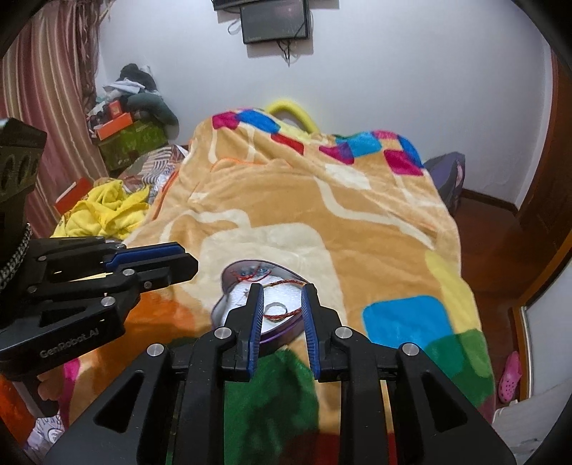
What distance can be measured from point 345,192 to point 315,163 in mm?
258

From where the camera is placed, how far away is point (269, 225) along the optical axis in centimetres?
30.6

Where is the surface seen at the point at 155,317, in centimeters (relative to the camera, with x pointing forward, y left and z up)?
(20.2, 13.4, -8.8)

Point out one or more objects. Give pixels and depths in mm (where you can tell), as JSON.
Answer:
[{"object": "red cord bracelet", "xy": [277, 316]}, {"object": "monitor", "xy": [275, 21]}, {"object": "orange patterned blanket", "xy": [321, 222], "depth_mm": 300}]

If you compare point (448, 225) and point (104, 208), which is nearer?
point (448, 225)

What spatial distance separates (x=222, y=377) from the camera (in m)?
0.063

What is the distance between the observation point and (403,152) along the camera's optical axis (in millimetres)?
558

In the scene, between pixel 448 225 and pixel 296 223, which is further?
pixel 448 225

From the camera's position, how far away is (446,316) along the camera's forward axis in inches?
7.10

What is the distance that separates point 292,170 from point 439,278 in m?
0.289

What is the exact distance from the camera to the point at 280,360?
174 millimetres

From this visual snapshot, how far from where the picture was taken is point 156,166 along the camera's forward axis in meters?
0.948

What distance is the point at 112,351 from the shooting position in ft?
0.488

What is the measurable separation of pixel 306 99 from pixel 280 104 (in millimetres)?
169

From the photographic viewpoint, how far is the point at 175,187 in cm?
55.1

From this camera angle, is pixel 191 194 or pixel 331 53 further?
pixel 331 53

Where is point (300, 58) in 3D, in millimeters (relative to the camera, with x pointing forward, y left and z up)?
(996, -132, 1055)
